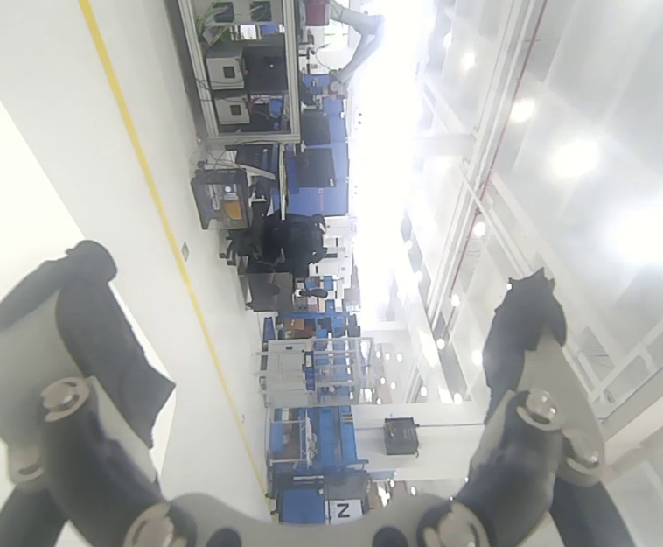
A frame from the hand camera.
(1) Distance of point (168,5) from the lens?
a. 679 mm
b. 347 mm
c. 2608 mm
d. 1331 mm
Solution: c
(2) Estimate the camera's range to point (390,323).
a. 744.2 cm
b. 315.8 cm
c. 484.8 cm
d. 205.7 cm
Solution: a
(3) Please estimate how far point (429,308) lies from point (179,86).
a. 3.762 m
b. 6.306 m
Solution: b
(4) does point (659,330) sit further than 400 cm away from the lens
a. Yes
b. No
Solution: a
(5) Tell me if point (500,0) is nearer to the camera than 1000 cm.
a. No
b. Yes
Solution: b
